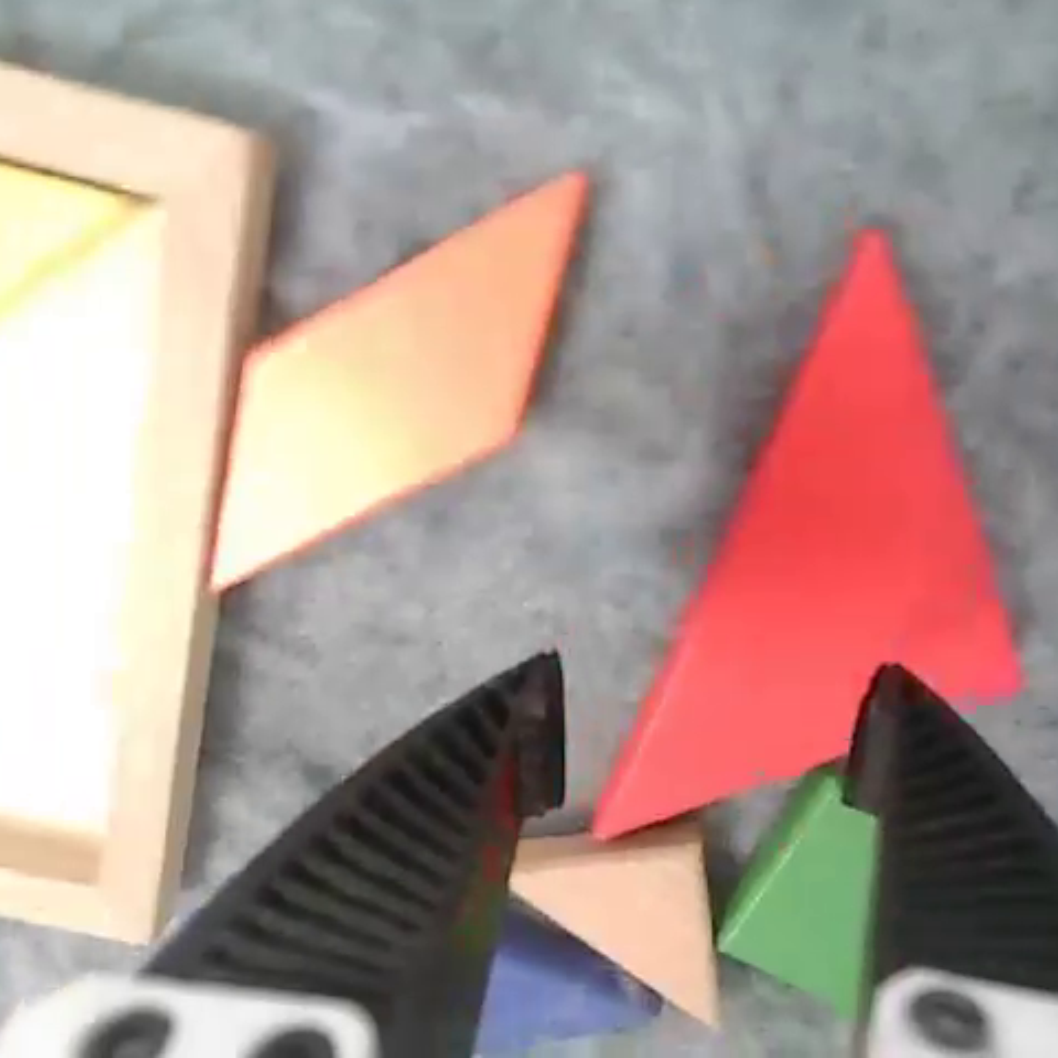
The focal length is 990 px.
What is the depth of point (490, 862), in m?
0.100
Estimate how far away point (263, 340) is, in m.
0.136
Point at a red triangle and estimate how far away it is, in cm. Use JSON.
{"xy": [832, 574], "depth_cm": 14.1}
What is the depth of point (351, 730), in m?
0.158
